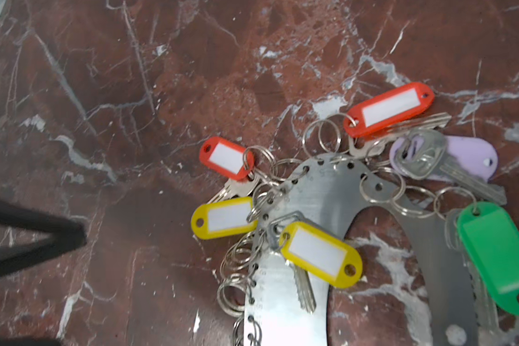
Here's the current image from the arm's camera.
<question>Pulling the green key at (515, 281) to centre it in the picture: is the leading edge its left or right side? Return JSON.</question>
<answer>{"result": "left"}</answer>
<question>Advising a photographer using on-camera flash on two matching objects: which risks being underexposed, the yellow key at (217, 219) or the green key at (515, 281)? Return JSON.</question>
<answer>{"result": "the yellow key"}</answer>
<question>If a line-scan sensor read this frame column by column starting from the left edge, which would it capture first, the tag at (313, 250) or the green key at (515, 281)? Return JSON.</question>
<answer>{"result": "the tag"}</answer>
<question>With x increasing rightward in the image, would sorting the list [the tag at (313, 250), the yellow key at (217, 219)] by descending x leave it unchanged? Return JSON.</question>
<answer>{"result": "yes"}</answer>
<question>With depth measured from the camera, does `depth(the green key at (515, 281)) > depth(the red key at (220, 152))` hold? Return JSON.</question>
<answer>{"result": "no"}</answer>
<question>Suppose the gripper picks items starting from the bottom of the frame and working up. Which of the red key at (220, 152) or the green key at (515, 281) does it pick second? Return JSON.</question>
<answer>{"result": "the red key"}</answer>
